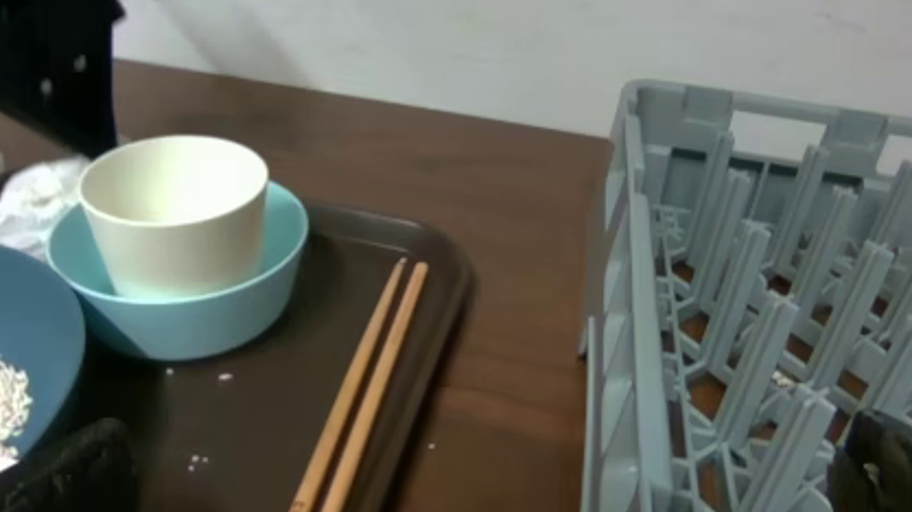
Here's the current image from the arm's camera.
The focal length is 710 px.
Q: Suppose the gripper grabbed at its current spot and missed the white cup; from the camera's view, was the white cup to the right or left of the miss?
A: Left.
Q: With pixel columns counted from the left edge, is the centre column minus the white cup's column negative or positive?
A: Positive.
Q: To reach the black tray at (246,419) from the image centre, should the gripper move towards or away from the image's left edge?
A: Towards.
